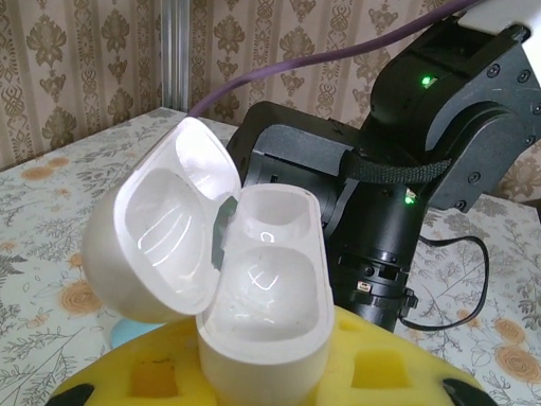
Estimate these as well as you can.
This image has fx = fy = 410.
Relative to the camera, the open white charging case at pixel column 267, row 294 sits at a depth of 69mm.
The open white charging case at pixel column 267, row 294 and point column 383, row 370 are 24mm apart.
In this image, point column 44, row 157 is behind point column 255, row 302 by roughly 539mm.
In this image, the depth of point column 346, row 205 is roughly 244mm.
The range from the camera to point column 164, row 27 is 797mm.
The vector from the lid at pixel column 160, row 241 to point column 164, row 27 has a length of 837mm.
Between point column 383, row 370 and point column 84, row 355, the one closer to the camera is point column 383, row 370.
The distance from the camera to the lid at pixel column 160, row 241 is 65mm.
